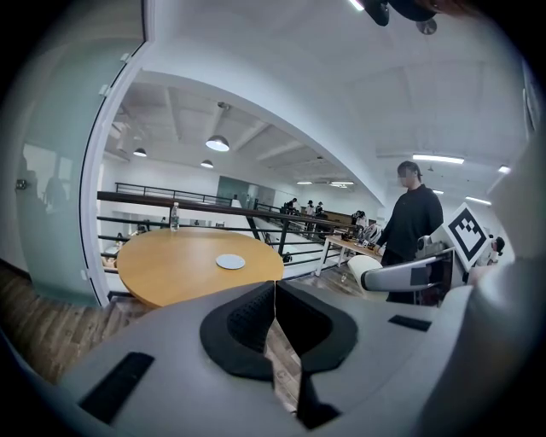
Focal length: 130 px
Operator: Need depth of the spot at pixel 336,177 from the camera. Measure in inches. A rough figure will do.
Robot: From where the picture was taken, the spot at pixel 336,177 is about 242 in away.
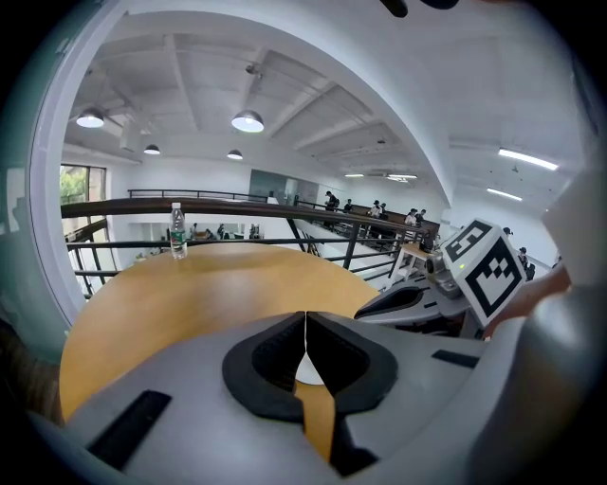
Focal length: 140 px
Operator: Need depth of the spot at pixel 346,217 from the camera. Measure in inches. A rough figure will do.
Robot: From where the picture was taken, the spot at pixel 346,217 is about 47 in away.
